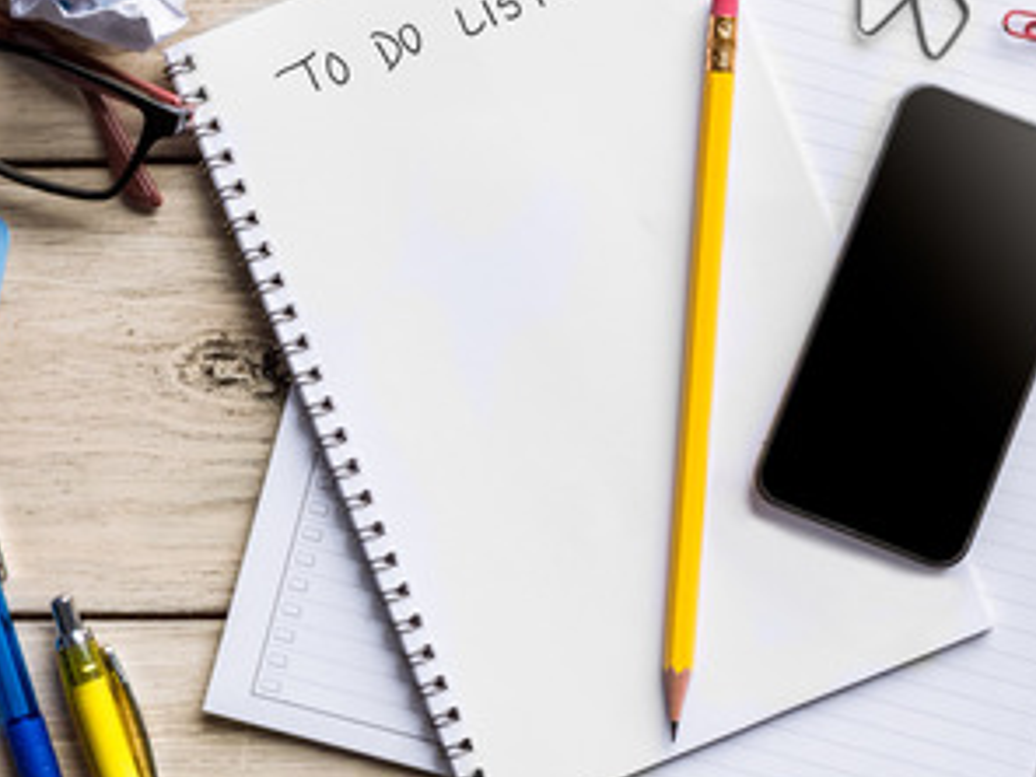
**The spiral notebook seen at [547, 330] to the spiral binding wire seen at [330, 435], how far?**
around 6.2 cm

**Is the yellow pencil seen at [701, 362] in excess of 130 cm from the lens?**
no

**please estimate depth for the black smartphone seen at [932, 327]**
around 60.9 cm

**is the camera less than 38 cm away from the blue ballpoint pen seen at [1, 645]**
no

